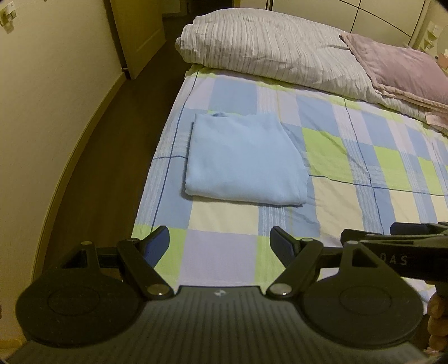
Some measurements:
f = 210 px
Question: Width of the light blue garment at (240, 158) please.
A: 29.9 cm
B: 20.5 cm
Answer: A

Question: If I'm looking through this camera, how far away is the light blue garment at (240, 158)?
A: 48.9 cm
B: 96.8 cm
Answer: A

